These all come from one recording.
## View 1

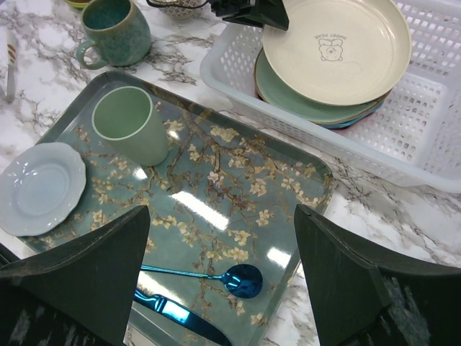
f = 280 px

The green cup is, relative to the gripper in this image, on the left.
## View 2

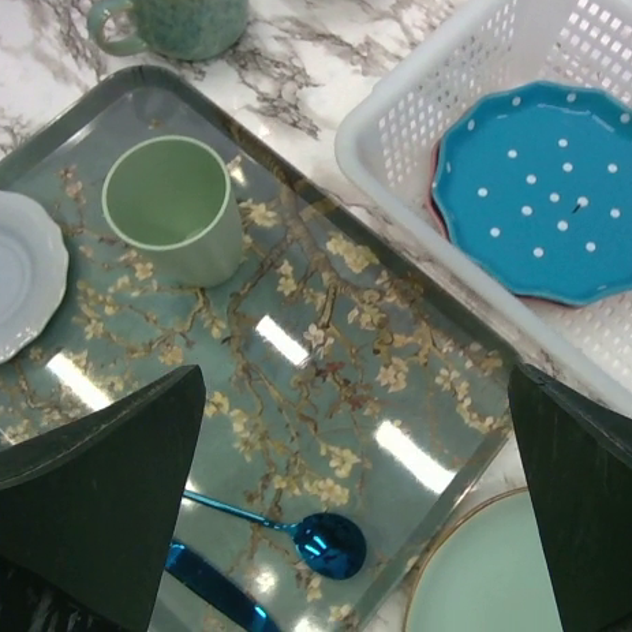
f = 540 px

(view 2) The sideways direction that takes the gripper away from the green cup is right.
